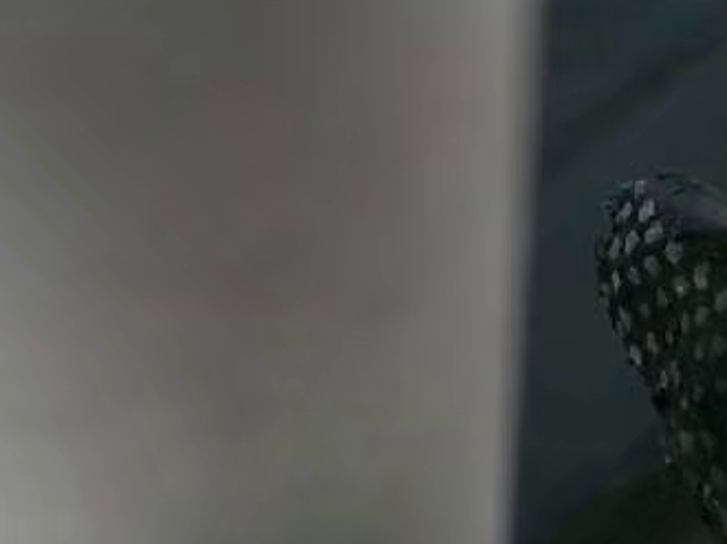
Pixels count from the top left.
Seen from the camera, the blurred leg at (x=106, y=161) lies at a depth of 4.2 centimeters.
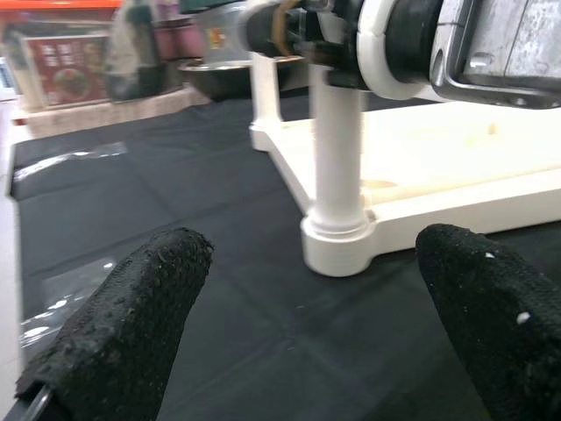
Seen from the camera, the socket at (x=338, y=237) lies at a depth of 24.4 centimeters.
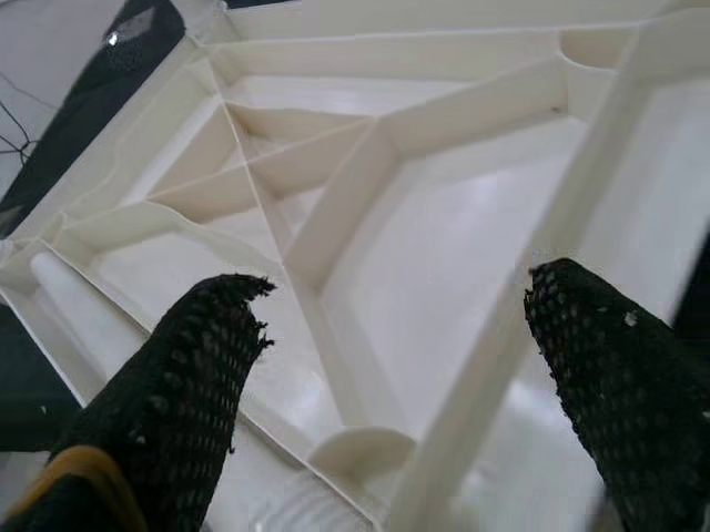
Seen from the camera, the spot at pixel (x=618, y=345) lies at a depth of 7.0 centimeters.
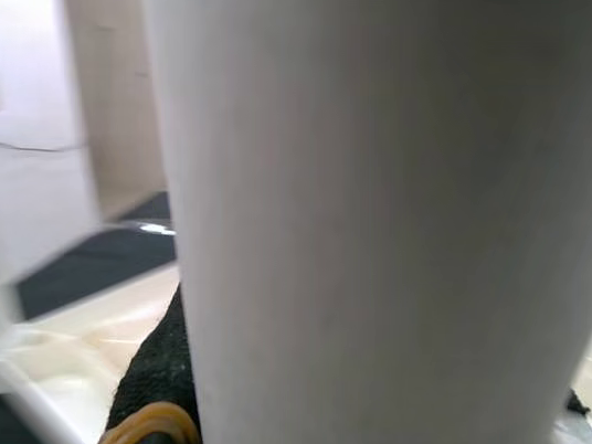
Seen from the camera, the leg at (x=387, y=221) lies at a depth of 4.8 centimeters.
